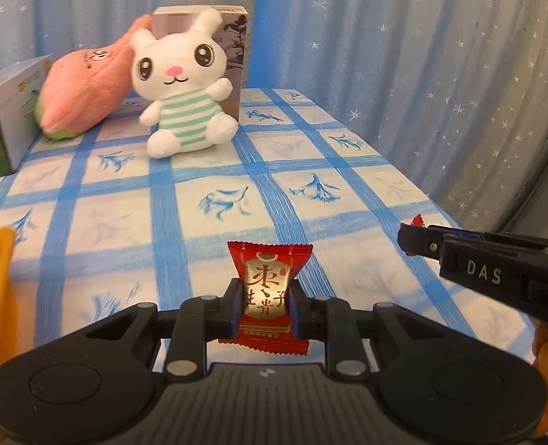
For this image, determine the depth of point (323,111).
Answer:
approx. 54.2 cm
Quick one: depth of point (359,297)?
Answer:
approx. 24.3 cm
Point (375,91) vs point (250,272): is the first one nearer the camera?
Answer:
no
Which one is less deep in the scene, point (263,262) or point (339,224)?
Answer:
point (263,262)
How far into the scene is point (84,305), counting from the camera?
Answer:
approx. 19.3 cm
